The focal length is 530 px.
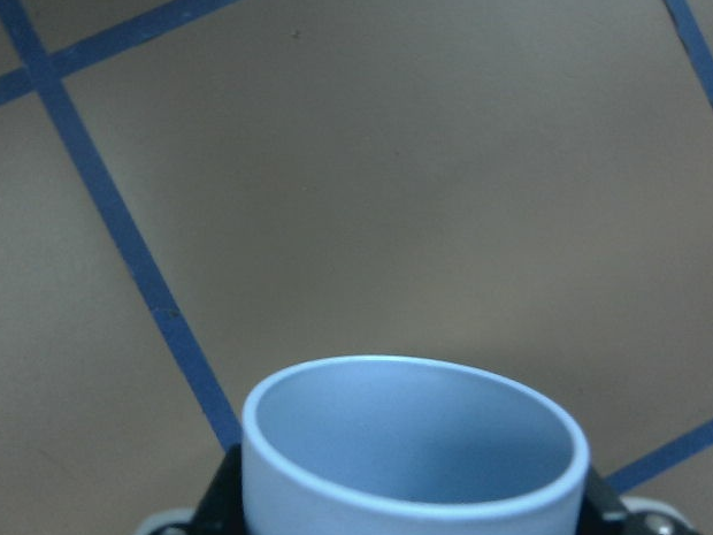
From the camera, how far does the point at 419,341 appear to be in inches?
8.30

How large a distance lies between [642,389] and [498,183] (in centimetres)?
10.4

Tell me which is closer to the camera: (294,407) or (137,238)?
(294,407)

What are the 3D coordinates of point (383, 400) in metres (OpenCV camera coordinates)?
(0.008, 0.040, 0.160)

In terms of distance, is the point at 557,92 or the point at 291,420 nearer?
the point at 291,420

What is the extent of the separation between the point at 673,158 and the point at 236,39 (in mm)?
182

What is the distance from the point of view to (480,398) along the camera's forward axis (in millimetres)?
161

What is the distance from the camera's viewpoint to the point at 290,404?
0.506ft

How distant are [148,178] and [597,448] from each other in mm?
207

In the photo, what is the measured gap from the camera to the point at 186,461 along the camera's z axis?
203 mm

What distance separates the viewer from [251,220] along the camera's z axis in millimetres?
205

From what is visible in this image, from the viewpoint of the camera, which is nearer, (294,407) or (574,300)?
(294,407)

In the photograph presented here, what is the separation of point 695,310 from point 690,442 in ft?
0.181

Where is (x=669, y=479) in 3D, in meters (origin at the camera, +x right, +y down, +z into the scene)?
(0.130, 0.088, 0.221)

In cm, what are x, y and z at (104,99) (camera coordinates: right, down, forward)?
(-9.5, -6.3, 19.9)

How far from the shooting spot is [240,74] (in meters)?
0.204

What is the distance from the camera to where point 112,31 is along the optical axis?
0.199 meters

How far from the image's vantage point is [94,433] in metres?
0.200

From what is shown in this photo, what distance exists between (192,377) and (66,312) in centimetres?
5.3

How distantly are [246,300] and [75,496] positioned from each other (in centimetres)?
9.7

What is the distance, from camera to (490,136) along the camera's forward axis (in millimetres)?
213
